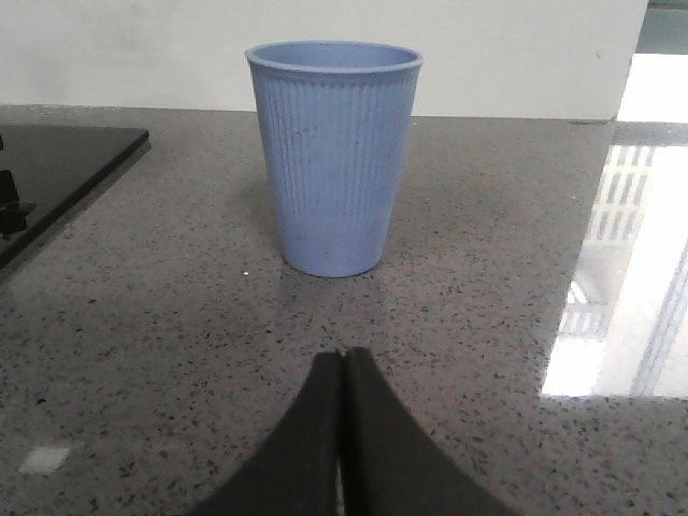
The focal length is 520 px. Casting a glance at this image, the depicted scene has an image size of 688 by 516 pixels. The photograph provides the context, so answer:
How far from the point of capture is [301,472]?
0.065m

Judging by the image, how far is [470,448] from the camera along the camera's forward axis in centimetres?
18.3

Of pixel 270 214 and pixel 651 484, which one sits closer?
pixel 651 484

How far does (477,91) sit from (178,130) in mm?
300

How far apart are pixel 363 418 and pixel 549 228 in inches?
11.31

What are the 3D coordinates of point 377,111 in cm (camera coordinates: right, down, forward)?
(1.3, -5.8, 22.4)

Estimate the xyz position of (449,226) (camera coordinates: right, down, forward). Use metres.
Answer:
(0.064, -0.013, 0.334)

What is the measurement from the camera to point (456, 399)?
0.203 meters

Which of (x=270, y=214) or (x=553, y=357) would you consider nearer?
(x=553, y=357)

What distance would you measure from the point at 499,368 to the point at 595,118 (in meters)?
0.429

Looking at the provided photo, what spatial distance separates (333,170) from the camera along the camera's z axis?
0.779 ft

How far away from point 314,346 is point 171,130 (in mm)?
335

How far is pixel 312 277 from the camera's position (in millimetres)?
274

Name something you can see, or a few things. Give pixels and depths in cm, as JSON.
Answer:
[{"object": "pale-blue ribbed cup", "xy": [333, 161], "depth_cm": 23.5}]

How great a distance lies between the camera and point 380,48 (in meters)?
0.279

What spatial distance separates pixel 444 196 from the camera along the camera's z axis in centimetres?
37.9

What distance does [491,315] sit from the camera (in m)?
0.251
